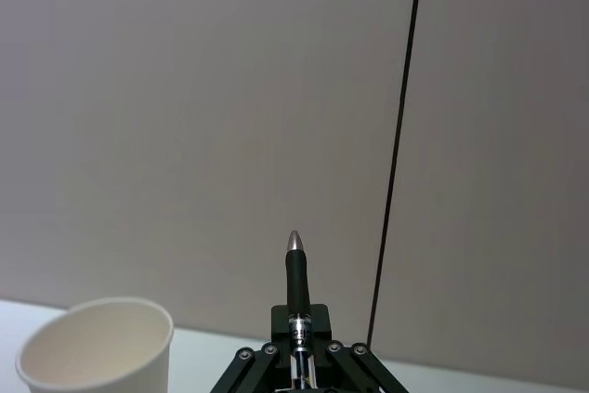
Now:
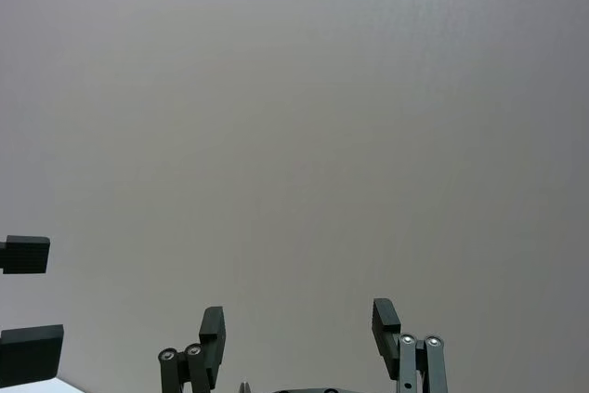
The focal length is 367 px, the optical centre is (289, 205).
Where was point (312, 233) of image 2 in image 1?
[142, 144]
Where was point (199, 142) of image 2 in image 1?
[19, 78]
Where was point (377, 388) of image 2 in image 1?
[220, 247]
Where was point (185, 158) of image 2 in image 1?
[12, 96]
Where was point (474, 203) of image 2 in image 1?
[254, 96]
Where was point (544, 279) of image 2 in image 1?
[310, 146]
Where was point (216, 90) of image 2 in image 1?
[12, 21]
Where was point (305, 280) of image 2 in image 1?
[148, 182]
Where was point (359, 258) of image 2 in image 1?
[182, 157]
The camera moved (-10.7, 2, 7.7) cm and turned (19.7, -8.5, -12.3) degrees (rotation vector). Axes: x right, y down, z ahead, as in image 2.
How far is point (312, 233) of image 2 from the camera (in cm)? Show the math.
In image 1: (142, 144)
Lens distortion: small
Without the rotation = (142, 144) rotated by (-19.7, 8.5, 12.3) degrees = (205, 248)
Shift in x = 205 − 312 = -107 px
Pixels from centre = 205 − 289 = -84 px
Depth = (focal length × move right − pixels from centre × move ahead) / shift = (367 × (-10.7) − (-84) × 7.7) / (-107) = (-3926.9 − (-646.8)) / (-107) = -3280.1 / (-107) = 30.7 cm
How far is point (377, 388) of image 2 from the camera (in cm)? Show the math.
In image 1: (220, 247)
Lens distortion: small
Without the rotation = (220, 247) rotated by (-19.7, 8.5, 12.3) degrees = (249, 371)
Shift in x = 249 − 377 = -128 px
Pixels from centre = 249 − 289 = -40 px
Depth = (focal length × move right − pixels from centre × move ahead) / shift = (367 × (-10.7) − (-40) × 7.7) / (-128) = (-3926.9 − (-308)) / (-128) = -3618.9 / (-128) = 28.3 cm
